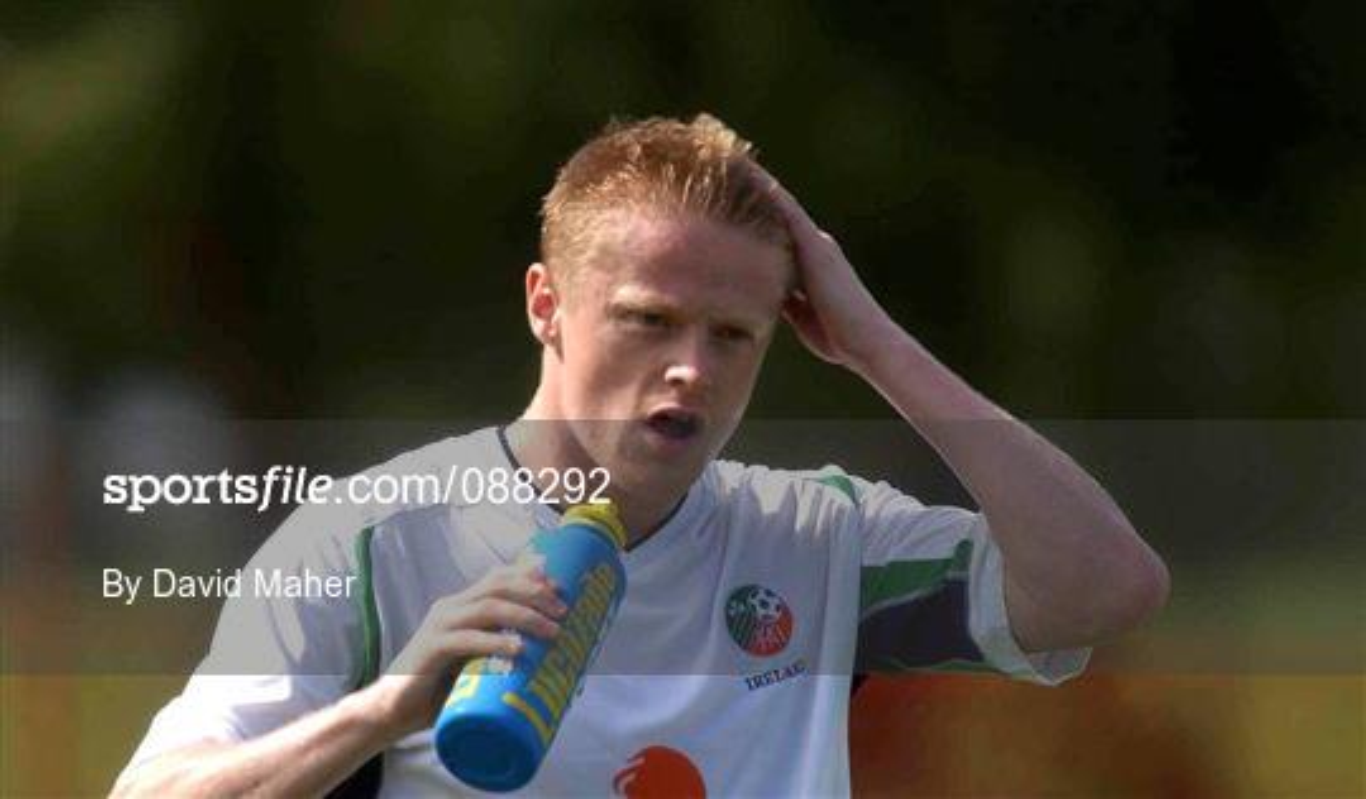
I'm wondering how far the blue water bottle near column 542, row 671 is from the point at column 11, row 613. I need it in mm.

979 mm

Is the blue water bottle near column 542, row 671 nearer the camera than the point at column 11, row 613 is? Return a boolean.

true

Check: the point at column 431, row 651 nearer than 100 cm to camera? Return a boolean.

false

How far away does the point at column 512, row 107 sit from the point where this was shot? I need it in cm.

285.1 cm

